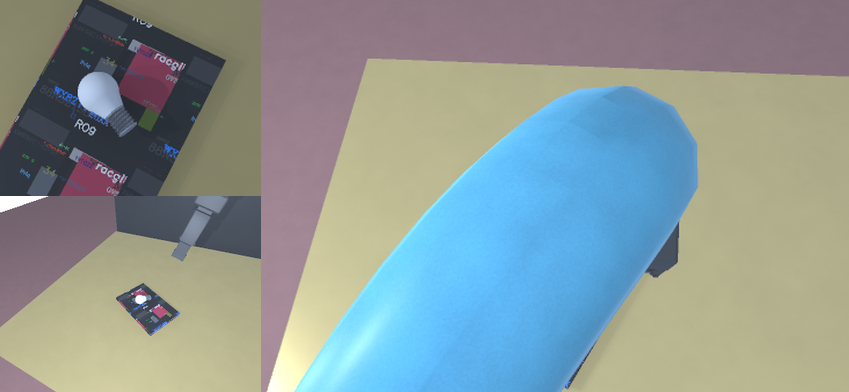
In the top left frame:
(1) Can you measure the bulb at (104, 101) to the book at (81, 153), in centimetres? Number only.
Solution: 4.9
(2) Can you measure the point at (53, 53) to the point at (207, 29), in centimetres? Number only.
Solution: 12.5
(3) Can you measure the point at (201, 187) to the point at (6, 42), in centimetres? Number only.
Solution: 19.6
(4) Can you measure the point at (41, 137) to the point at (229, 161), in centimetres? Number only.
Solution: 14.4
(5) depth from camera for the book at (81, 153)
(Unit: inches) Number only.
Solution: 13.8
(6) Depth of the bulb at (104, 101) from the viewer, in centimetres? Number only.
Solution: 32.9
